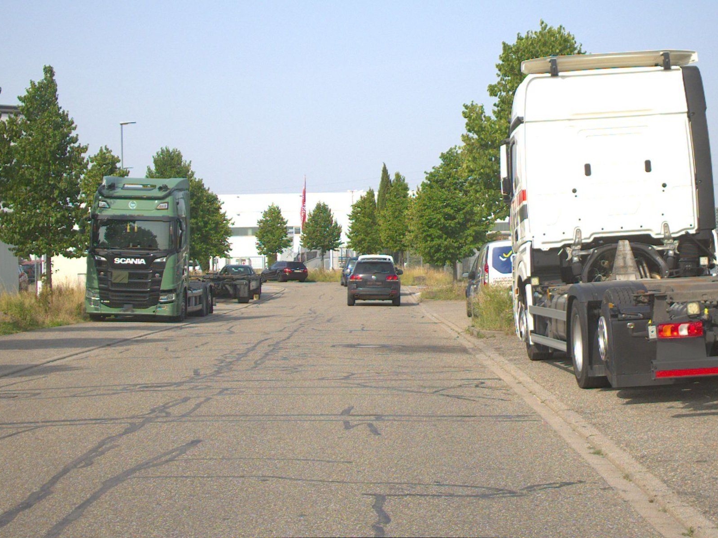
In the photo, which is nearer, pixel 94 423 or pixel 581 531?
pixel 581 531

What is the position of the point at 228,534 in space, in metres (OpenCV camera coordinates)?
(-0.69, 1.39, 8.12)

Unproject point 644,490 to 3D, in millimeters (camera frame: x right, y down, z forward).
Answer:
(1786, 1375, 9604)

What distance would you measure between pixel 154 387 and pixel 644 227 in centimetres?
663

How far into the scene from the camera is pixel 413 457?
11.1m

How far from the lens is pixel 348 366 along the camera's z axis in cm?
2037

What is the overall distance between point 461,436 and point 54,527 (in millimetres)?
4779

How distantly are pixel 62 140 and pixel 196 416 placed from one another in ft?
85.5

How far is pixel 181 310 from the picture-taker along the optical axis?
1580 inches

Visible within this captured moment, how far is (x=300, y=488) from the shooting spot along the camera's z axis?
9.62m

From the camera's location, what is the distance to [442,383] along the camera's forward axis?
17493 mm

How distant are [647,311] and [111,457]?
5229 millimetres

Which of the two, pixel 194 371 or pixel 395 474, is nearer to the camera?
pixel 395 474

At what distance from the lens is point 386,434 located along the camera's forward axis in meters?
12.7

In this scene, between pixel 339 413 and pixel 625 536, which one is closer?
pixel 625 536

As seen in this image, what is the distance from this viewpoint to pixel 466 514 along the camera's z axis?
873 cm

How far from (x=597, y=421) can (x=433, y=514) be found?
4.71 meters

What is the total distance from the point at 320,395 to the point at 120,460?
4.94 meters

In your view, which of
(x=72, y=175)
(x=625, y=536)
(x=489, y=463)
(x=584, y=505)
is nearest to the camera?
(x=625, y=536)

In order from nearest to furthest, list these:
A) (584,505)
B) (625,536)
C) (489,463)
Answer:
(625,536)
(584,505)
(489,463)

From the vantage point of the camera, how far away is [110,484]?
983cm

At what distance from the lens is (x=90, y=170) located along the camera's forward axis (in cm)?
3941

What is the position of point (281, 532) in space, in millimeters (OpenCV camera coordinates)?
(-408, 1381, 8099)
